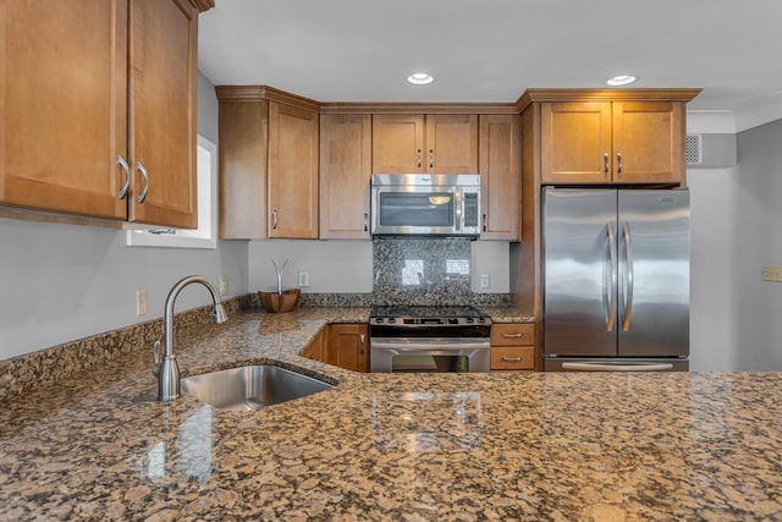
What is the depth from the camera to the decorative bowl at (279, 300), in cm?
304.3
